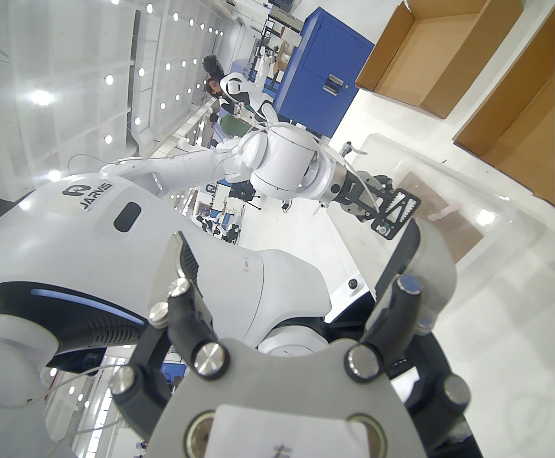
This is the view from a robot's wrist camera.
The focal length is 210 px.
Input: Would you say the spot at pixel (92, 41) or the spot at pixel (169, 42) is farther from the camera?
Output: The spot at pixel (169, 42).
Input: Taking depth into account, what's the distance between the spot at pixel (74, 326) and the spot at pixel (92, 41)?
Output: Approximately 542.3 cm.
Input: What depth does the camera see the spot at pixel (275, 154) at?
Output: Approximately 28.6 cm.
